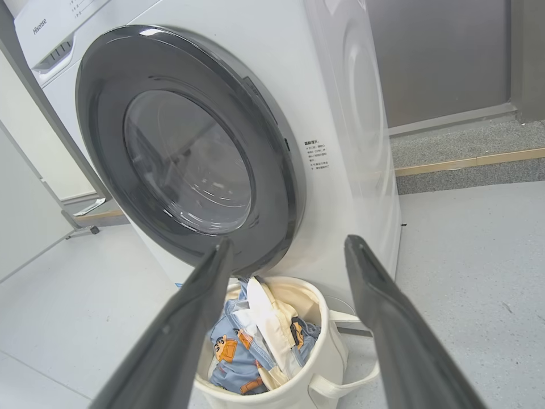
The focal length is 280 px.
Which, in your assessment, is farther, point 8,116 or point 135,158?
point 8,116

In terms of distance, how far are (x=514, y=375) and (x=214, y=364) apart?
0.541 meters

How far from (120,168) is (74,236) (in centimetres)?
189.4

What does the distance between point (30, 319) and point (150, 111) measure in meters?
1.313

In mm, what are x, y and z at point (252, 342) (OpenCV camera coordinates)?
(-35, 238, 482)

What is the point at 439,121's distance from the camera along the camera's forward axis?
112.5 cm

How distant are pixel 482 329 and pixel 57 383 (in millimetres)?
1170

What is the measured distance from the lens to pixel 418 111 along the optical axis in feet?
3.804

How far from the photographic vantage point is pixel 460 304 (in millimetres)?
602

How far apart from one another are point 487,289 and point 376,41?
3.210 ft

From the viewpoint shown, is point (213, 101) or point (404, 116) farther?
point (404, 116)

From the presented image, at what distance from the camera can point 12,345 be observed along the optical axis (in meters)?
1.130

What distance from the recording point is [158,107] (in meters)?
0.523

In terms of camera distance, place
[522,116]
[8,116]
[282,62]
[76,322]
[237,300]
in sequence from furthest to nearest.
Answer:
1. [8,116]
2. [76,322]
3. [522,116]
4. [237,300]
5. [282,62]

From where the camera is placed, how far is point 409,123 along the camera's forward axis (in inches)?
47.11

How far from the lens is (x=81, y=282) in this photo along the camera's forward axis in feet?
4.689

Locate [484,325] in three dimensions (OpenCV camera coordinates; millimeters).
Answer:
(438, 251, 542)

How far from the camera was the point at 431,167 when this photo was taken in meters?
0.960

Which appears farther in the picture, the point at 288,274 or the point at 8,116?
the point at 8,116

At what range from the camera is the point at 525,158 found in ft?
2.718

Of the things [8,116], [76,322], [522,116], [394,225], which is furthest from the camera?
[8,116]

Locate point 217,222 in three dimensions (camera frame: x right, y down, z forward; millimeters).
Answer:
(-120, 39, 618)

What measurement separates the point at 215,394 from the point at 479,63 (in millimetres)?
1334
